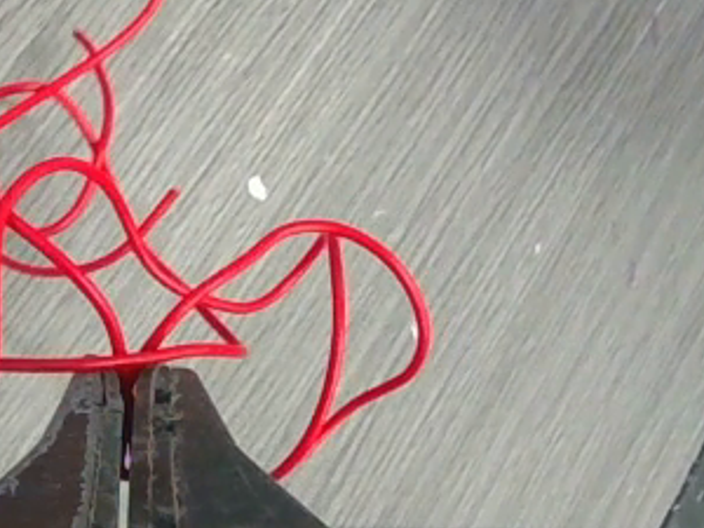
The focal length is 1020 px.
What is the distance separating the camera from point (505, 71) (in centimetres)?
28.2

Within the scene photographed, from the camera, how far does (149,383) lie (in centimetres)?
12.8

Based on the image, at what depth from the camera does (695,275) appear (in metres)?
0.34

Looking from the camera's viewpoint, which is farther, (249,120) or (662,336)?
(662,336)

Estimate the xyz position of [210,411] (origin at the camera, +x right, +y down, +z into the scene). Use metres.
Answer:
(-0.017, 0.018, 0.120)

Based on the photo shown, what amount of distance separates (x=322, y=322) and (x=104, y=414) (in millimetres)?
135

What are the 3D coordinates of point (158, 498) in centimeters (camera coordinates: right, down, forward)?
(-1.8, 2.1, 9.0)

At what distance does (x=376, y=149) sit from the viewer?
0.25 metres

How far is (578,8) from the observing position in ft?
0.98

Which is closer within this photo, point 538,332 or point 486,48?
point 486,48

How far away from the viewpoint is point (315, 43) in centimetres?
24.0

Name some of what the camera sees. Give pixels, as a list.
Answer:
- red cables (57, 198)

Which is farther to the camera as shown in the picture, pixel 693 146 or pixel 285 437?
pixel 693 146

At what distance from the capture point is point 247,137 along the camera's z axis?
229 millimetres

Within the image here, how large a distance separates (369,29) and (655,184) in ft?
0.40

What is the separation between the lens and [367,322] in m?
0.26

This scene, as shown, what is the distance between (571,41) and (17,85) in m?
0.17
